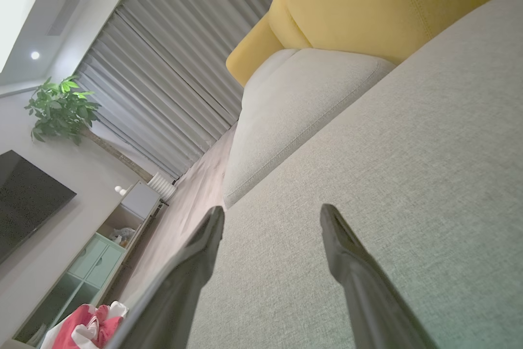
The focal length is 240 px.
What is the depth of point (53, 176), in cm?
250.7
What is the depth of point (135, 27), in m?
3.000
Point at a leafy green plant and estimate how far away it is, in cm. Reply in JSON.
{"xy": [60, 109], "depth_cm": 257.3}
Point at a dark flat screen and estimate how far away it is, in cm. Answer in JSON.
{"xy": [3, 214], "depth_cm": 186.8}
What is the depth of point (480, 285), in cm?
12.8
